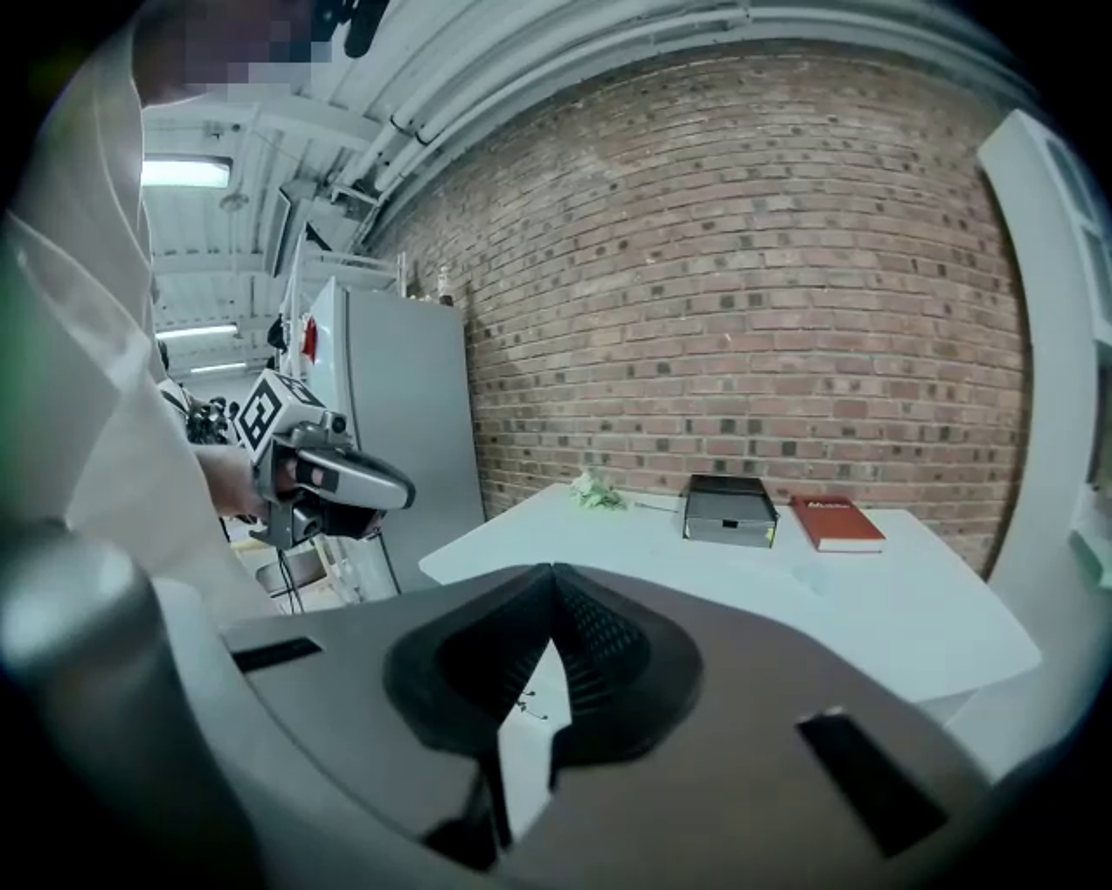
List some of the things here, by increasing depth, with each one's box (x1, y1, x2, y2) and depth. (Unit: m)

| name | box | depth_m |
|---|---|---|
| black box | [685, 475, 778, 548] | 0.532 |
| grey refrigerator | [302, 280, 485, 600] | 0.804 |

